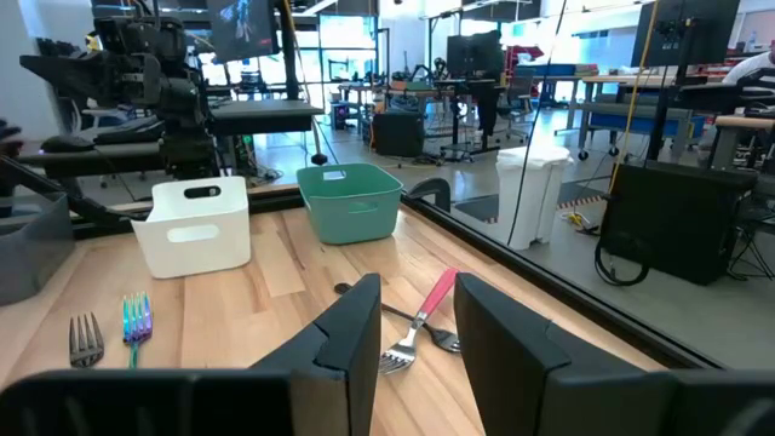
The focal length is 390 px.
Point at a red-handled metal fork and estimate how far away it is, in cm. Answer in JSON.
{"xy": [400, 356], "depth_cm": 35.4}
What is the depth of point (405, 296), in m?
0.452
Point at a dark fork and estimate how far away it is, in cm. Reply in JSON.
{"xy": [87, 349], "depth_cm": 36.7}
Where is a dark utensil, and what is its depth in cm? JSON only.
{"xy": [445, 339], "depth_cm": 37.4}
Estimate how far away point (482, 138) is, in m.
4.769
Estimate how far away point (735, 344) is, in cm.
161.4
